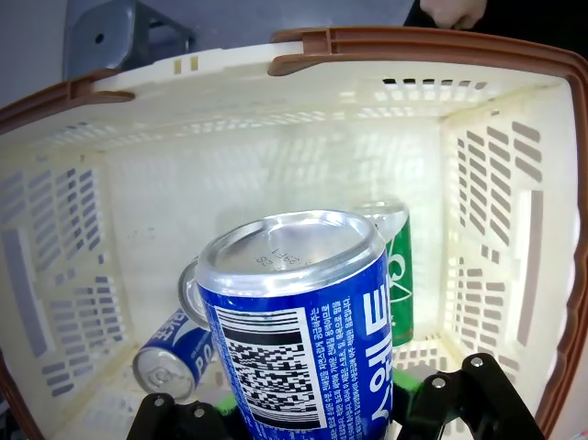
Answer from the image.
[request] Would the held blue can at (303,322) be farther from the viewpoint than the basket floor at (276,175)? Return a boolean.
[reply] False
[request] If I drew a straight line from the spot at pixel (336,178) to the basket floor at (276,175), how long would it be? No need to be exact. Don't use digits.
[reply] Six centimetres.
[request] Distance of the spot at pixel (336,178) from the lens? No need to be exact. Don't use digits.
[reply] Thirty-two centimetres.
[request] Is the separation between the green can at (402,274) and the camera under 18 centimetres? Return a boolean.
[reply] False
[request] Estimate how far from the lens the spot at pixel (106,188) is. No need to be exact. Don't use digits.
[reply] Thirty-three centimetres.
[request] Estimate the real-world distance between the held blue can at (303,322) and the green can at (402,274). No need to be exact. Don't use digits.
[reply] Twenty-three centimetres.
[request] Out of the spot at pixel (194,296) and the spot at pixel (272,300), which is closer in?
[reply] The spot at pixel (272,300).
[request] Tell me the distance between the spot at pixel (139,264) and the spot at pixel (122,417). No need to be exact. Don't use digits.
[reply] Seventeen centimetres.
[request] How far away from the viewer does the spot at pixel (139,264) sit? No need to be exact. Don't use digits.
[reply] Thirty-four centimetres.
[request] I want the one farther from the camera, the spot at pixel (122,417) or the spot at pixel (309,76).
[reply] The spot at pixel (122,417).
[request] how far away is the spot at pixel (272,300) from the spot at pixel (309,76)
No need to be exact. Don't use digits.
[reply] Eleven centimetres.
